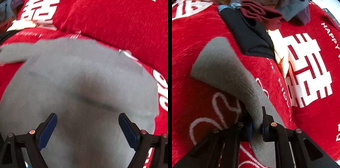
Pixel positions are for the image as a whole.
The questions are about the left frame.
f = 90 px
Query: From the camera, how far is the spot at (155,95)? (in inches)
Result: 7.6 inches.
Query: I'd like to know the distance between the small grey knit garment at (81,85) and the spot at (48,72). (in inches)
Result: 3.3 inches.
Query: What's the distance from my viewpoint to the small grey knit garment at (81,85)? (in inches)
Result: 7.2 inches.
